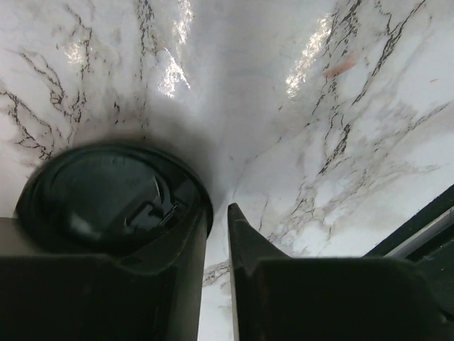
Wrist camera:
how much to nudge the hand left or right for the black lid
59 millimeters left, approximately.
